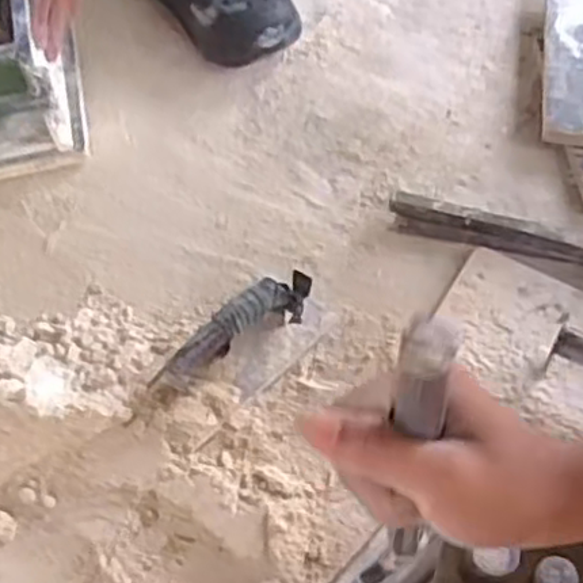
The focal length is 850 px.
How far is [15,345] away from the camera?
2.393ft

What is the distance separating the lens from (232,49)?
87.3cm

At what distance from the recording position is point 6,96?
2.562 ft

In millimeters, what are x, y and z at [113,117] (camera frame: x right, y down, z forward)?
(-177, -173, 873)

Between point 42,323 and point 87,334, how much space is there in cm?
4.4

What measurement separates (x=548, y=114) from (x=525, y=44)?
14.7 centimetres

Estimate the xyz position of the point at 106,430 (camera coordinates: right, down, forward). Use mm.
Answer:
(-145, 110, 673)

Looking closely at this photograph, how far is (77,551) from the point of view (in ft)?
2.13

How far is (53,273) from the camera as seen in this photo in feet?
2.59

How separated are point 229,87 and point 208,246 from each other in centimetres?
19.7

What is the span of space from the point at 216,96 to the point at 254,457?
405 millimetres

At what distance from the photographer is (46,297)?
776 millimetres

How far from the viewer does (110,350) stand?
72.8 cm

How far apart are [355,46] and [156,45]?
215 mm

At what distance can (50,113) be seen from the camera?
801 mm

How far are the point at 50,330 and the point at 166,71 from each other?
324 mm

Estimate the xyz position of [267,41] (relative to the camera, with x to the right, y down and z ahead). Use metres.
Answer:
(-0.022, -0.247, 0.858)

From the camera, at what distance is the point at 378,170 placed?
2.766ft
